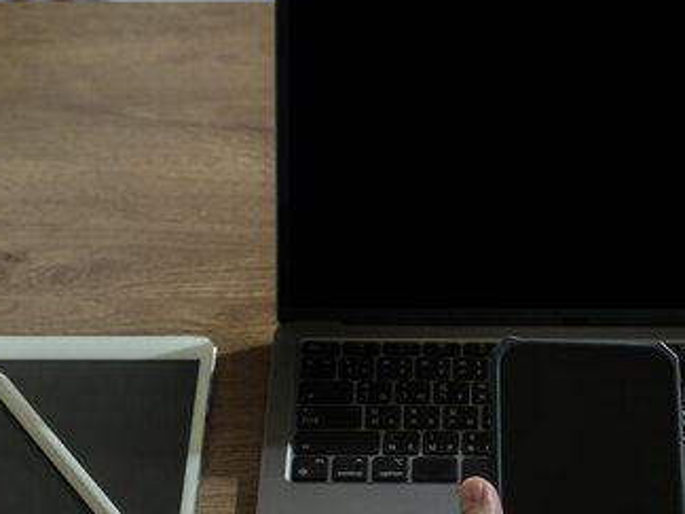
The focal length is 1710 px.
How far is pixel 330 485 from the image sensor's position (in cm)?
91

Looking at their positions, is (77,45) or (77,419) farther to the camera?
(77,45)

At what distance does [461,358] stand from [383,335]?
5 cm

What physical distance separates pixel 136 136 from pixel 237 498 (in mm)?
335

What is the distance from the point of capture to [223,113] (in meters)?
1.19

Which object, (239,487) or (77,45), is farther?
(77,45)

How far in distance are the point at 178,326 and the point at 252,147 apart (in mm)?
176

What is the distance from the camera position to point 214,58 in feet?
4.06

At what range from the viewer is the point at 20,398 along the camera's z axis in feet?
3.17

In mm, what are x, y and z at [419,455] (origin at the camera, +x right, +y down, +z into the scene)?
(41, 107, 917)

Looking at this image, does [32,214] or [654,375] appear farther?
[32,214]

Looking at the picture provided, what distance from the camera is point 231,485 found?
0.93m

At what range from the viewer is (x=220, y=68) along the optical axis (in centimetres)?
123

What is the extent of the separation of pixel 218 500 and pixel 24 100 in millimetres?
401

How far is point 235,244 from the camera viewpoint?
1.09 meters

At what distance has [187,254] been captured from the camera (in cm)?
108

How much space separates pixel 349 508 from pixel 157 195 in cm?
31

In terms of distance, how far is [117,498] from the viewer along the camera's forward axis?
3.01 ft

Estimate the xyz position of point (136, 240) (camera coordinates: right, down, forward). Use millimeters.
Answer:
(-130, -11, 1094)

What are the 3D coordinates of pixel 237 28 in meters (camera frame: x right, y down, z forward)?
(-0.08, -0.17, 1.27)

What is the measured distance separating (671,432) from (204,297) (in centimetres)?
34
